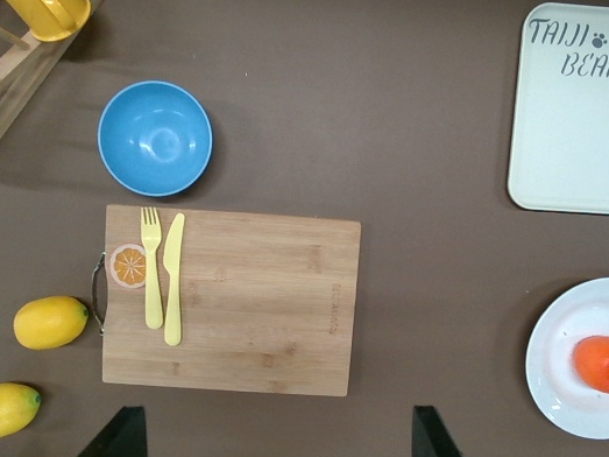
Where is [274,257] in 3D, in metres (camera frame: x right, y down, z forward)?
(-0.039, 0.037, 0.587)

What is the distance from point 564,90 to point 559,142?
6.9 centimetres

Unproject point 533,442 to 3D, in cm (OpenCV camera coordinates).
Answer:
(32.7, 30.4, 62.3)

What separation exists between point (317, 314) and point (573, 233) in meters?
0.366

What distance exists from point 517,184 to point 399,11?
0.274 meters

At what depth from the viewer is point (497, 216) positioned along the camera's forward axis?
0.603 meters

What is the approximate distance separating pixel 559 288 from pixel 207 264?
1.570 ft

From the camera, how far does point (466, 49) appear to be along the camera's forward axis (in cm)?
59.0

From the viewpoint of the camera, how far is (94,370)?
59.9 centimetres

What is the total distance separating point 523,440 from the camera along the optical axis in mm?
623

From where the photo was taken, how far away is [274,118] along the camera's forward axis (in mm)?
588

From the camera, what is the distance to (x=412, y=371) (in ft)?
2.007

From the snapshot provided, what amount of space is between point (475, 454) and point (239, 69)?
61.6cm

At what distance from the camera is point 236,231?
584 millimetres

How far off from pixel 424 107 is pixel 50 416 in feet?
2.127

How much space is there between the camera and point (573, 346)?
2.014 ft

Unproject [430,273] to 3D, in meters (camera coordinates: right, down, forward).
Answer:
(0.170, 0.061, 0.605)

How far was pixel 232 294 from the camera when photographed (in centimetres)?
58.8
